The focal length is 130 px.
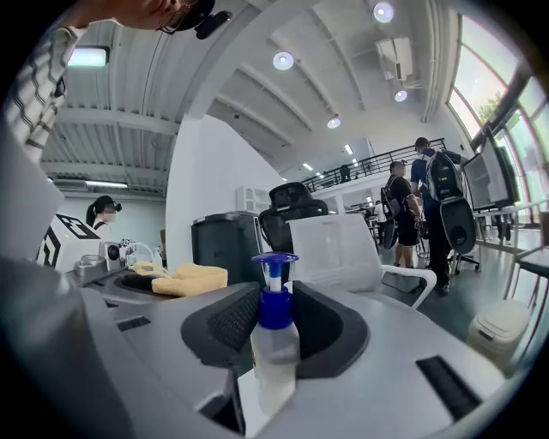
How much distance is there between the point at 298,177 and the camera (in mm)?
6872

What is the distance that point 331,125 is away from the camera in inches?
154.57

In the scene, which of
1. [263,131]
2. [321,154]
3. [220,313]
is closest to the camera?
[220,313]

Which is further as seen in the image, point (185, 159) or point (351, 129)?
point (351, 129)

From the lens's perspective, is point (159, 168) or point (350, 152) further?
point (350, 152)

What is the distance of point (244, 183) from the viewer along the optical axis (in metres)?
2.70

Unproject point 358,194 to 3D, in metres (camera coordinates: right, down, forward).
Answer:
(3.371, -1.006, 4.686)

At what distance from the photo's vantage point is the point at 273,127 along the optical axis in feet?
15.56

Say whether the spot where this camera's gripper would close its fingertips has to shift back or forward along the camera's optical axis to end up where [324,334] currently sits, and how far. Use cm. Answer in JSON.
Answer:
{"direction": "back", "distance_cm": 4.5}

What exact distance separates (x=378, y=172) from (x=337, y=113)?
2.86 metres

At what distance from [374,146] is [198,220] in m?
5.96

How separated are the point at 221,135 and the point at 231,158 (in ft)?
1.92

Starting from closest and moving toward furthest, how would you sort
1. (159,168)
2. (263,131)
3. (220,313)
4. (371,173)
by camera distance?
(220,313)
(159,168)
(371,173)
(263,131)

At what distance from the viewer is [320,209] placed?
30.05 inches

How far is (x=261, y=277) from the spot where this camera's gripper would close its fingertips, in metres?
1.11

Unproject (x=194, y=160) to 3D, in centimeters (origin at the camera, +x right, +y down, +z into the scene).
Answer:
(-87.5, -62.9, 119.8)

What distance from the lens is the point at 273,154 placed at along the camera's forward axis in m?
6.13

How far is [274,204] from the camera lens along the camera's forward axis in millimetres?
904

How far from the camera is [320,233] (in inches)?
26.41

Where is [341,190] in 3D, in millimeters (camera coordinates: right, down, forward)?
(2551, -1091, 4633)

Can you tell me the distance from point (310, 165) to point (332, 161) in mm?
1105

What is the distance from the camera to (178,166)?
1072mm

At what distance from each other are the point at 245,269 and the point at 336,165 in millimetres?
6621

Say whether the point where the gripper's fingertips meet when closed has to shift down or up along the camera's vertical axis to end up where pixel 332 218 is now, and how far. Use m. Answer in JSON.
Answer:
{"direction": "up", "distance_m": 0.058}

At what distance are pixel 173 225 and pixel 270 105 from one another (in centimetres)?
521.2

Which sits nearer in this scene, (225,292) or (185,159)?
(225,292)

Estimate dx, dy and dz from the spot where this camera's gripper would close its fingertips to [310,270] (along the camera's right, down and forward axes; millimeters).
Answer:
(175, 192, 476)
